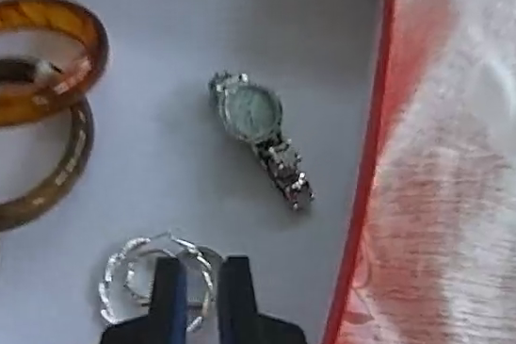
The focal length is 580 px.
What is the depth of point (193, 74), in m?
0.229
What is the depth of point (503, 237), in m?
0.178
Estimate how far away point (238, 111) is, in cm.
21.1
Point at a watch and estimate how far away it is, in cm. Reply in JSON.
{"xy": [247, 106], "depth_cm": 21.1}
